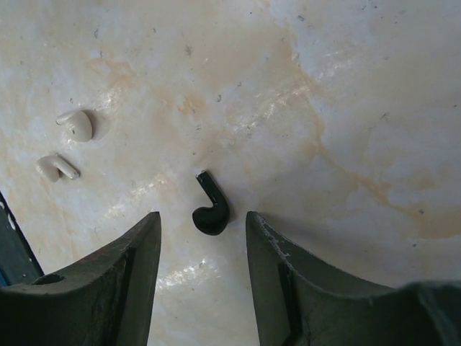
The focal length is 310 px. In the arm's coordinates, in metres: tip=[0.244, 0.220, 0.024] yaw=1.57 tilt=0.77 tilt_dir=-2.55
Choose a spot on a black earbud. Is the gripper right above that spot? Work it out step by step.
Black earbud: at (210, 218)
Spot straight below the gripper: (206, 216)
Offset right in the image ~ 0.002 m
Offset up in the image ~ -0.001 m
Image right, in the arm's axes = (cos(yaw), sin(yaw)) = (cos(1.57), sin(1.57)) = (0.001, 1.000)
Image up, in the arm's axes = (-sin(yaw), cos(yaw)) = (-1.000, 0.001)
Move = offset right * image right + offset up * image up = 0.002 * (0.001, 1.000) + (-0.001) * (-1.000, 0.001) = (0.001, 0.002) m
Goal = tip + move = (0.244, 0.220) + (0.001, 0.002) = (0.245, 0.222) m
Distance to move = sqrt(0.001**2 + 0.002**2) = 0.002 m
Lined up (within 0.02 m)? 0.002 < 0.02, so yes
